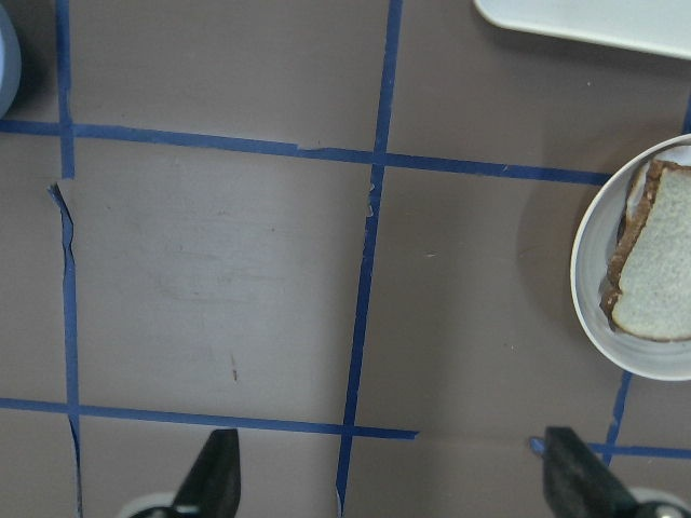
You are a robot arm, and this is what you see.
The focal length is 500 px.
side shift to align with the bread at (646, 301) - Right: 22.6 centimetres
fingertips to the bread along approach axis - 24.7 centimetres
